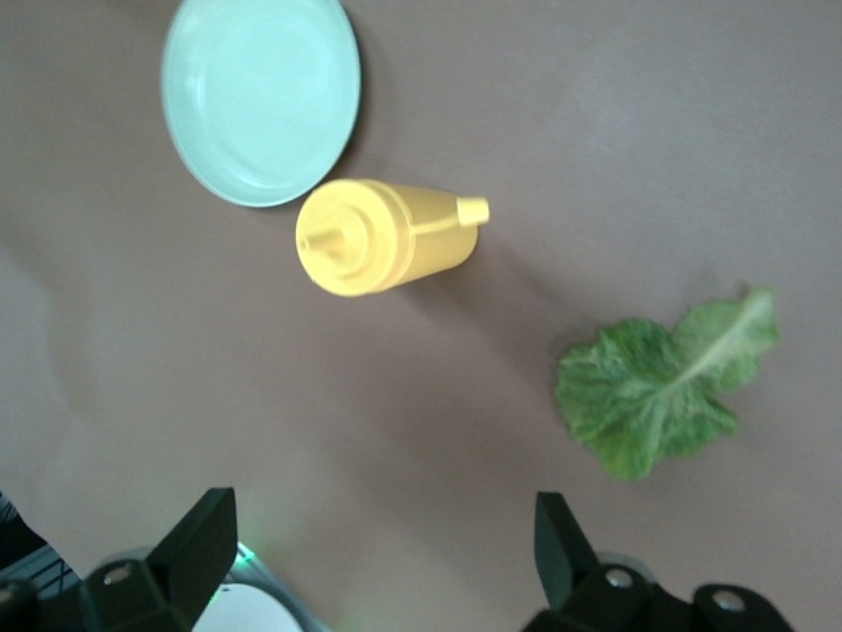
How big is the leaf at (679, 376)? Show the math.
True size ≈ 15.9 cm
Edge pixels: (568, 429), (776, 330)
Apparent size = √((776 - 568)² + (429 - 330)²) = 230 px
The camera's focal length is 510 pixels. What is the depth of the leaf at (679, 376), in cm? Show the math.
Depth = focal length × true size / apparent size = 510 × 15.9 / 230 = 35.3 cm
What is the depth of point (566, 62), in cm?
36.4
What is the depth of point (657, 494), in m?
0.40
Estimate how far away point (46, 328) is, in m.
0.62
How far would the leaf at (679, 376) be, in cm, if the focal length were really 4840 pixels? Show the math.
Depth = focal length × true size / apparent size = 4840 × 15.9 / 230 = 334.6 cm
